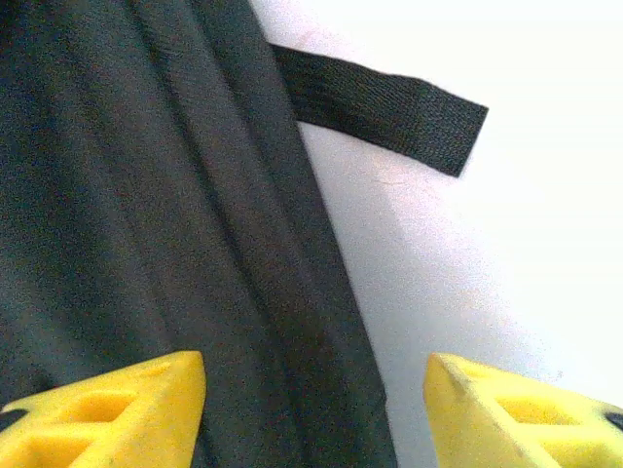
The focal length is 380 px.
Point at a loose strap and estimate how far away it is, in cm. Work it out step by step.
Position in the image: (389, 102)
Edges: (282, 71), (475, 142)
Span in pixels = √((475 − 282)² + (142 − 71)²) = 206 px
Actual span ≈ 8.0 cm
Distance = focal length × actual span ÷ span in pixels = 380 × 8.0 ÷ 206 = 14.8 cm
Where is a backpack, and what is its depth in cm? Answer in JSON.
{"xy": [146, 195], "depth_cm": 14.1}
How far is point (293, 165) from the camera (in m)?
0.146
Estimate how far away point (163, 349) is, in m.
0.138
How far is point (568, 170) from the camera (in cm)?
11.8
